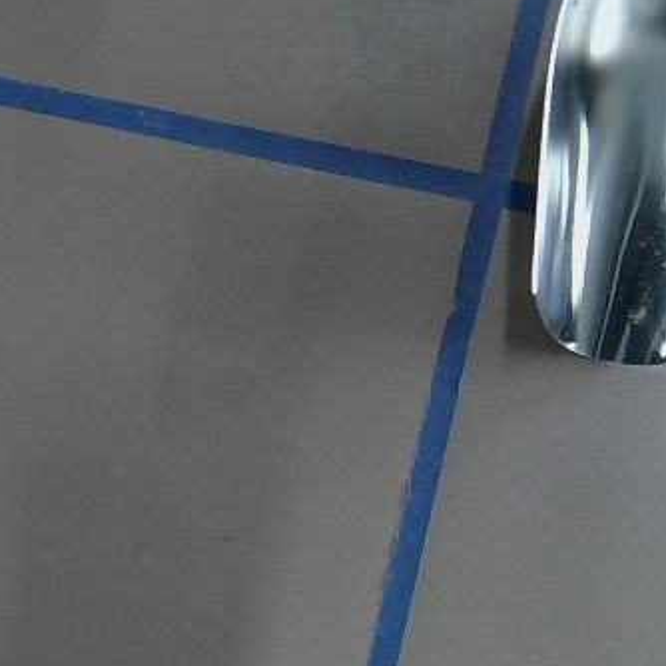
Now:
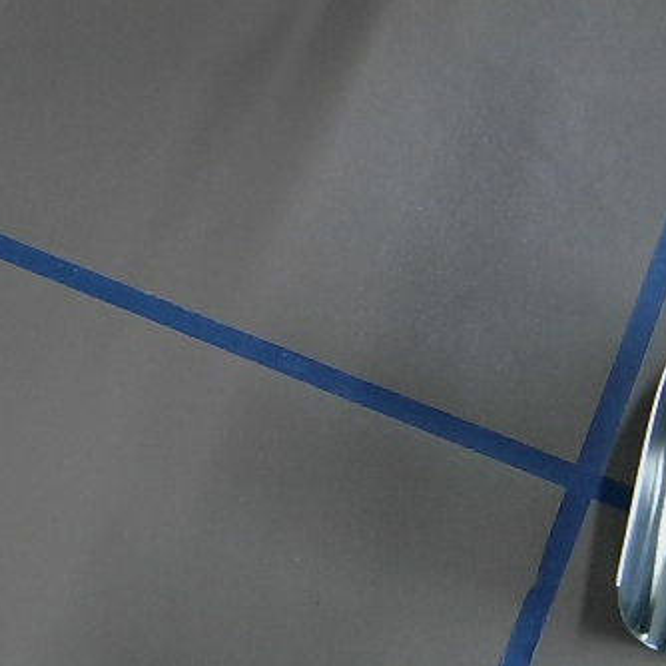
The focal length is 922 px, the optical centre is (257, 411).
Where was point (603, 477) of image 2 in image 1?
[511, 182]
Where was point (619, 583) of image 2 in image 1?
[535, 294]
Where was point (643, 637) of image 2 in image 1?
[571, 345]
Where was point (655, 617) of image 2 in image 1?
[580, 322]
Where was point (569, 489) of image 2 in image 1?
[476, 202]
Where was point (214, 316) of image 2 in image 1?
[57, 84]
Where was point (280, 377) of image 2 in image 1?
[142, 140]
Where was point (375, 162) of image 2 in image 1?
out of view
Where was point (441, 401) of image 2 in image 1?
[324, 132]
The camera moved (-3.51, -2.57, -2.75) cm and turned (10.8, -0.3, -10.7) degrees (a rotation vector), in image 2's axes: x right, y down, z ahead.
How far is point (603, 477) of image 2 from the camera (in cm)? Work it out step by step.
Match in image 1: (511, 182)
Lens distortion: small
Without the rotation = (511, 182) rotated by (-10.8, 0.3, 10.7) degrees = (532, 409)
Shift in x = 532 - 603 = -71 px
Pixels from centre = 532 - 257 = 275 px
Depth = (focal length · move right - pixels from centre · move ahead) / shift = (922 · (-3.51) - 275 · (-2.75)) / (-71) = (-3236.22 - (-756.25)) / (-71) = -2479.97 / (-71) = 34.9 cm
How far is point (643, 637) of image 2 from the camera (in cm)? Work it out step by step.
Match in image 1: (571, 345)
Lens distortion: small
Without the rotation = (571, 345) rotated by (-10.8, 0.3, 10.7) degrees = (570, 579)
Shift in x = 570 - 643 = -73 px
Pixels from centre = 570 - 257 = 313 px
Depth = (focal length · move right - pixels from centre · move ahead) / shift = (922 · (-3.51) - 313 · (-2.75)) / (-73) = (-3236.22 - (-860.75)) / (-73) = -2375.47 / (-73) = 32.5 cm
